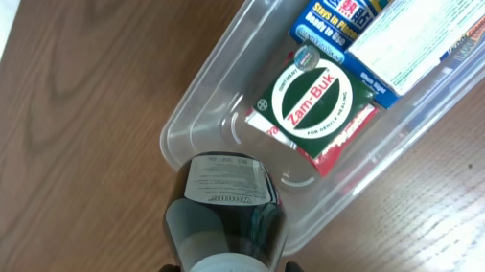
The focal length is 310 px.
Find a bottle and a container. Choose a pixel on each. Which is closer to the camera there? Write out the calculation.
Bottle: pixel (225, 228), depth ≈ 11.5 cm
Container: pixel (211, 98), depth ≈ 23.4 cm
Comparison: 11.5 < 23.4
Closer: bottle
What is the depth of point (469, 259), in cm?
26.7
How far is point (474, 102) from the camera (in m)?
0.243
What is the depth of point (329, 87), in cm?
21.6
